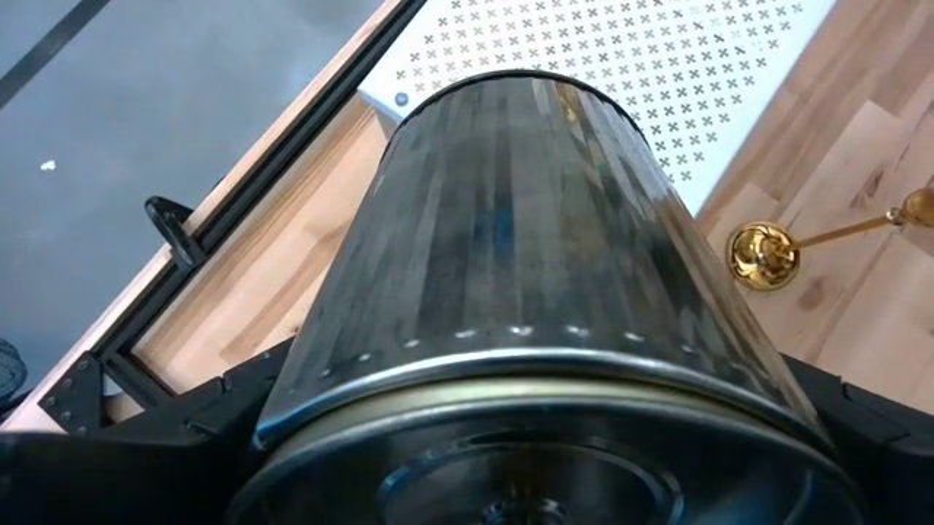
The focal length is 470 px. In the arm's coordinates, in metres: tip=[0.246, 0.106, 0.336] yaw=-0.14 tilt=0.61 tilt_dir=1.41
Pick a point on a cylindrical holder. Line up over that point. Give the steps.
Cylindrical holder: pixel (511, 263)
Spot straight below the gripper: (514, 348)
Offset right in the picture ≈ -0.004 m
Offset up in the picture ≈ 0.008 m
Picture right, in the arm's axes = (cos(yaw), sin(yaw)) = (cos(-0.14), sin(-0.14)) = (0.990, -0.140)
Picture up, in the arm's axes = (-sin(yaw), cos(yaw)) = (0.140, 0.990)
Move = offset right × picture right + offset up × picture up = -0.004 × (0.990, -0.140) + 0.008 × (0.140, 0.990) = (-0.003, 0.008) m
Target = tip + move = (0.246, 0.106) + (-0.003, 0.008) = (0.243, 0.114) m
Length of the move = √((-0.003)² + 0.008²) = 0.009 m
Lined up already (within 0.02 m)? 0.009 < 0.02, so yes
